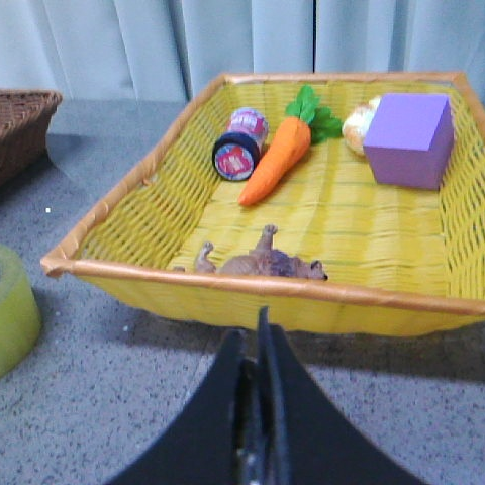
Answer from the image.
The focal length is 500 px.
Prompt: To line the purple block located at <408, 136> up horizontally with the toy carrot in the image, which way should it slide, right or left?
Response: Left.

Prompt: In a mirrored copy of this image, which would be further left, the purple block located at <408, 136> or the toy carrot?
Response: The purple block.

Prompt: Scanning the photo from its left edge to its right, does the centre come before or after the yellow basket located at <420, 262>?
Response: Before.

